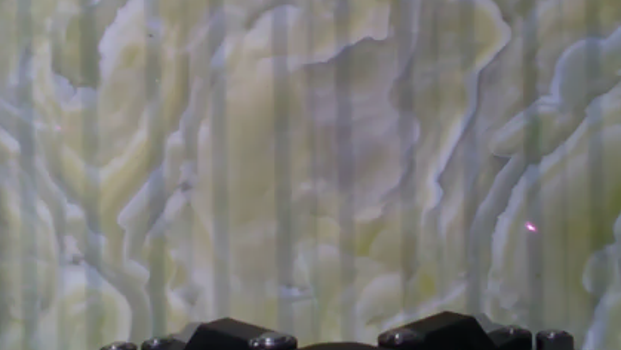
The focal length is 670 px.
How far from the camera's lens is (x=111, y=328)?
17.16 inches

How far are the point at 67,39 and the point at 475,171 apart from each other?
27.0 cm

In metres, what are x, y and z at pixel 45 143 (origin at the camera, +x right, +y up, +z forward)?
(-0.165, 0.020, 0.430)

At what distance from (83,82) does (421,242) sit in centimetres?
23.5

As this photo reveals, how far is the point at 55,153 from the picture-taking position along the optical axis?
0.431 metres

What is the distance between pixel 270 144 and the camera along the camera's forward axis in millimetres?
425

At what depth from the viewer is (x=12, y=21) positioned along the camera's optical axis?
427mm

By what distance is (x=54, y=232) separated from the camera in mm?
434

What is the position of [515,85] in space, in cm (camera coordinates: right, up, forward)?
(13.0, 5.7, 41.7)

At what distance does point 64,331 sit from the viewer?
437mm

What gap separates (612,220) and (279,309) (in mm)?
220

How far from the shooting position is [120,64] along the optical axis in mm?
426

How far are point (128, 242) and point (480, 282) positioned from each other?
8.83 inches

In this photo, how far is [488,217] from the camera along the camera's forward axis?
1.387 ft

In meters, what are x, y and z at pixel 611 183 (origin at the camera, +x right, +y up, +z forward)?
(0.192, -0.005, 0.419)

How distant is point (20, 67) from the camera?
428 mm

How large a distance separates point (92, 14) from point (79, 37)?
17 mm

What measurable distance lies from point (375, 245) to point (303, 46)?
0.134 m
